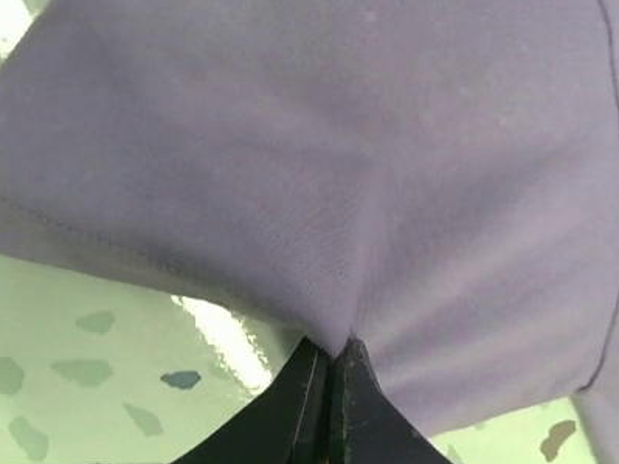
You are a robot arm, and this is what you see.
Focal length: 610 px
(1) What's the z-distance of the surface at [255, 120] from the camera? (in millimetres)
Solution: roughly 156 millimetres
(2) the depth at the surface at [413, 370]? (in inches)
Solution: roughly 7.3 inches
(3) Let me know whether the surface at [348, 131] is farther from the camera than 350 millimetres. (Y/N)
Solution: N
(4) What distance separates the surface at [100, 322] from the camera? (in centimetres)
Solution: roughly 17.2 centimetres
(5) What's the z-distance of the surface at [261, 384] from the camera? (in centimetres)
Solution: roughly 18.9 centimetres
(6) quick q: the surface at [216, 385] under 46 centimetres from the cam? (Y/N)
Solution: Y
